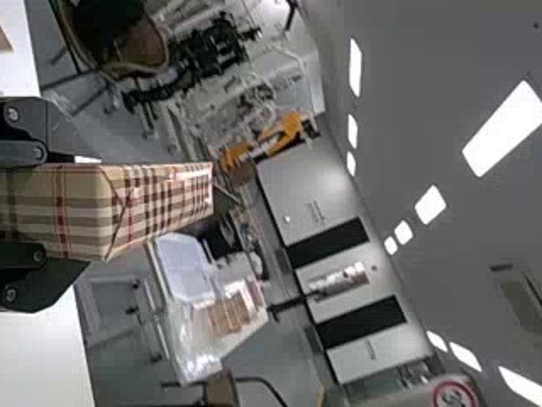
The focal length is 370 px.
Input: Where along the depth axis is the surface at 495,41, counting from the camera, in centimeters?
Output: 248.7
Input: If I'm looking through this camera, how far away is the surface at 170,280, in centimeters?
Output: 106.5
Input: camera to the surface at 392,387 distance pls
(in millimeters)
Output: 9089
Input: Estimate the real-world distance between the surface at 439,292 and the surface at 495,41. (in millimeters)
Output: 4904
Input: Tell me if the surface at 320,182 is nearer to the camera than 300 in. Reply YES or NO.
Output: NO.
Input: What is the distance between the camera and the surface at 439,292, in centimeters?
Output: 642.4
